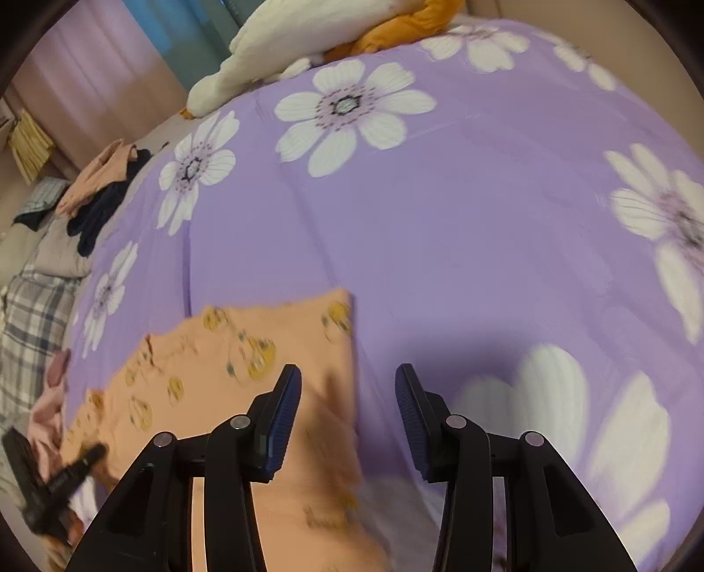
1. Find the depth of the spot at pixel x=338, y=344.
~16.8 cm
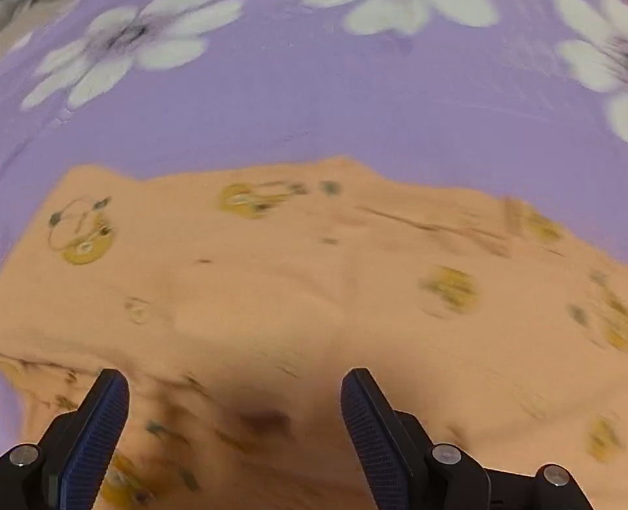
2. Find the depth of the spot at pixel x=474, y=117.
~26.9 cm
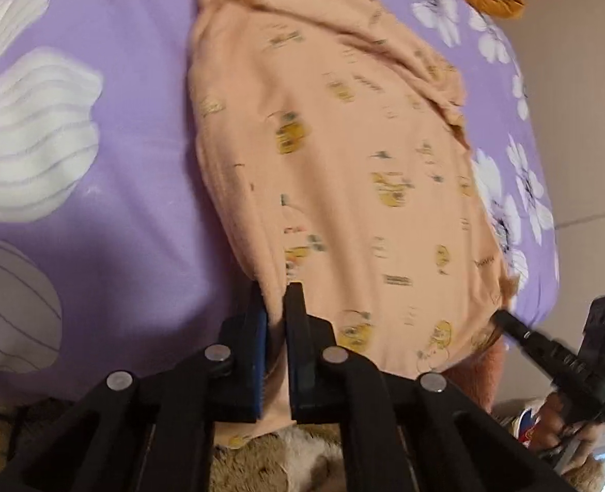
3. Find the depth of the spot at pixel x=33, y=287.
~8.5 cm
